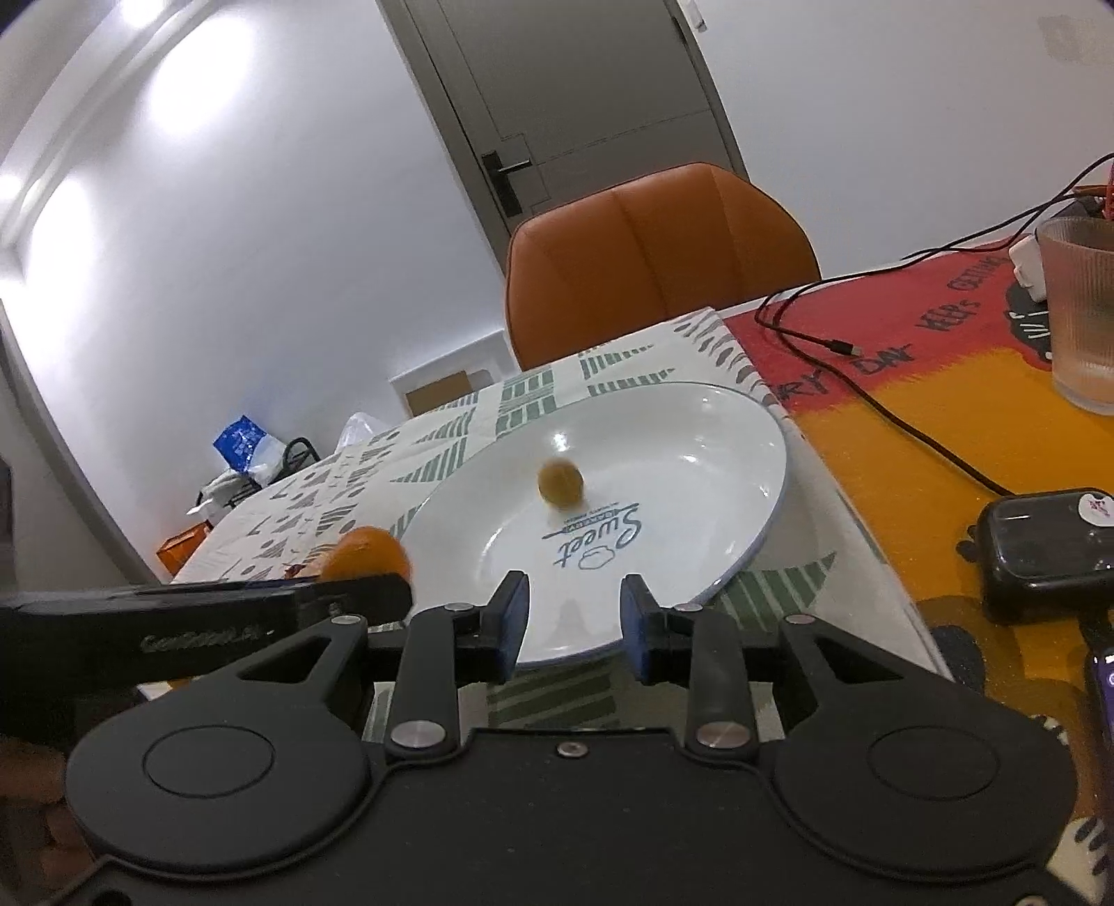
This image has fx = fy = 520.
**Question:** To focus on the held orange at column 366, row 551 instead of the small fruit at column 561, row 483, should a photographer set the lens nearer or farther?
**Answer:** nearer

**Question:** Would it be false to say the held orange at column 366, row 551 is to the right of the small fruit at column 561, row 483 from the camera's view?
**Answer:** yes

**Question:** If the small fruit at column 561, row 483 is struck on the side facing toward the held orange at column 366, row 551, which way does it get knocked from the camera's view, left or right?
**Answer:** right

